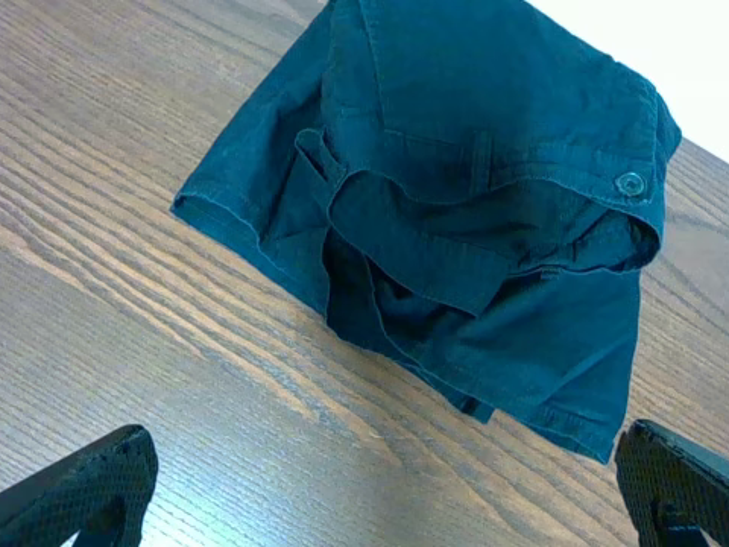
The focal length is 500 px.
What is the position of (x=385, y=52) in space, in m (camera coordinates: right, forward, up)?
(0.013, 0.308, 0.138)

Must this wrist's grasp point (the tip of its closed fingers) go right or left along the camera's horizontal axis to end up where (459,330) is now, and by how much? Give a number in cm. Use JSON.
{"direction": "right", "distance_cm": 5.6}

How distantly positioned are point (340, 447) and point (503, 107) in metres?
0.234

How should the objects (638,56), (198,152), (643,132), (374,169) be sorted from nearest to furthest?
(374,169), (643,132), (198,152), (638,56)

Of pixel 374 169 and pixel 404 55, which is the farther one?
pixel 404 55

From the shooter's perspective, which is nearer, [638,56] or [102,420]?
[102,420]

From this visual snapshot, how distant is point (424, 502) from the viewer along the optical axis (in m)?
0.296

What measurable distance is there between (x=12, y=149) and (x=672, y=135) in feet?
1.449

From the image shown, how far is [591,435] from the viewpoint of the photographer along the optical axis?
0.978ft

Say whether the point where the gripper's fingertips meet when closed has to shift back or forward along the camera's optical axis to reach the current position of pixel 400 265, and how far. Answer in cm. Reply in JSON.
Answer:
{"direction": "forward", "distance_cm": 20.2}

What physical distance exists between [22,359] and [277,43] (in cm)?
27.3

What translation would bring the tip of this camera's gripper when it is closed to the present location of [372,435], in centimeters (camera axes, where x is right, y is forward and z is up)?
(0.2, 20.8, -6.6)

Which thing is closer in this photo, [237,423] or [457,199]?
[237,423]

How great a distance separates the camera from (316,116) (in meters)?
0.328

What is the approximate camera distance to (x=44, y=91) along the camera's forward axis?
337mm

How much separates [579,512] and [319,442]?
0.173m

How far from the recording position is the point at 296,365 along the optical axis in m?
0.309

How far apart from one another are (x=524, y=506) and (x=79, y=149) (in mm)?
367

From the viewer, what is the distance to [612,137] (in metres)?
0.296

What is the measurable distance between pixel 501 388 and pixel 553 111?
6.89 inches

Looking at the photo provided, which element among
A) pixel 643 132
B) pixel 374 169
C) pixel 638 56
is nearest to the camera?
pixel 374 169

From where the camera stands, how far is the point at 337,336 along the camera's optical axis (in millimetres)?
318

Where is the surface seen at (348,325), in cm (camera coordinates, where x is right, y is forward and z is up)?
(-1.0, 31.3, -3.3)

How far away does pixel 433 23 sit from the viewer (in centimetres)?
31.6

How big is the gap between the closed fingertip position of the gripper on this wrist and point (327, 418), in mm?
216

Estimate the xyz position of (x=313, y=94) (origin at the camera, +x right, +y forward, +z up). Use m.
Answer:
(-0.034, 0.335, 0.120)

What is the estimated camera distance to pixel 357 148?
277 mm
